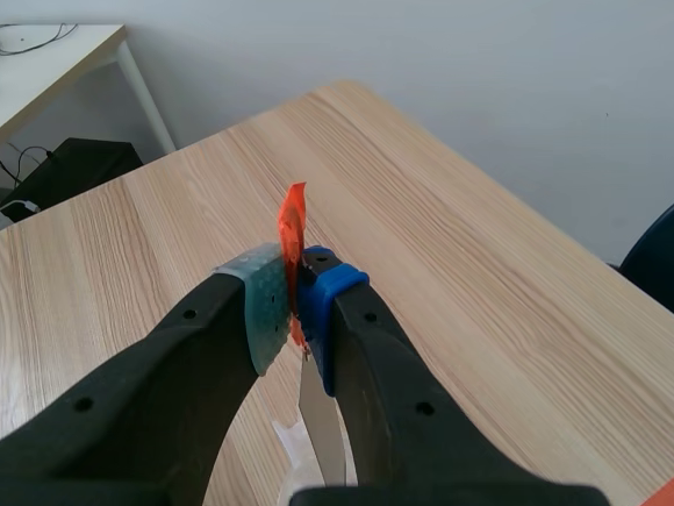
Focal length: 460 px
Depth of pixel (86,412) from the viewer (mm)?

63 millimetres

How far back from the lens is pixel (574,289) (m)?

0.453 metres

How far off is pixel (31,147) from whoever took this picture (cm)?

133.7 centimetres

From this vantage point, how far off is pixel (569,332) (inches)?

16.7 inches

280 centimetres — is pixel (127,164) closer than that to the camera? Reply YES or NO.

YES

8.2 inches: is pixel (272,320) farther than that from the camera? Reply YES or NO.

NO

